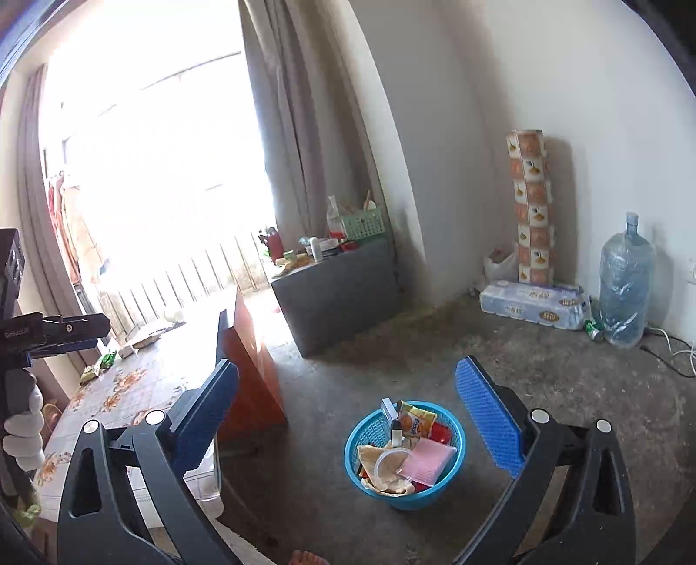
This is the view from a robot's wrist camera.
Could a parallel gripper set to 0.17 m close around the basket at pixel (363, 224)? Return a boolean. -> true
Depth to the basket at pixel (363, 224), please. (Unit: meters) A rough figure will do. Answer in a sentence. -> It's about 1.2 m away.
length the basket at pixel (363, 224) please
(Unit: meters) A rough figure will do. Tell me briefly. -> Roughly 0.2 m.
